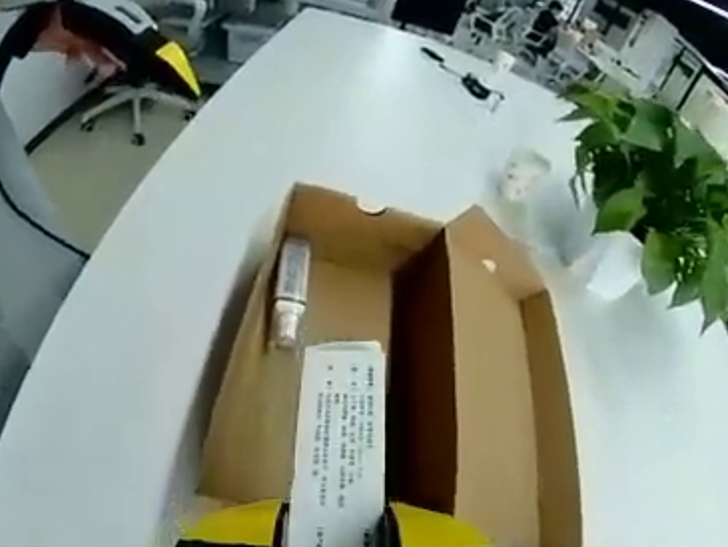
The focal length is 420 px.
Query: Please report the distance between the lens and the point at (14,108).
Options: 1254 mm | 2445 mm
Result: 1254 mm
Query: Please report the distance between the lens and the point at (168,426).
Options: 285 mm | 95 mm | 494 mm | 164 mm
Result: 285 mm
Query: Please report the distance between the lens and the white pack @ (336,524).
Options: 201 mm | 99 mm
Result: 99 mm
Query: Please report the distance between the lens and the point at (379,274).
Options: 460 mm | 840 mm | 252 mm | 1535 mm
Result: 460 mm
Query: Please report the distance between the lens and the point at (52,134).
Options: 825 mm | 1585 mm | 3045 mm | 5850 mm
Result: 1585 mm
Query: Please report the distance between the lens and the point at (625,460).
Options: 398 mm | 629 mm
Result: 398 mm
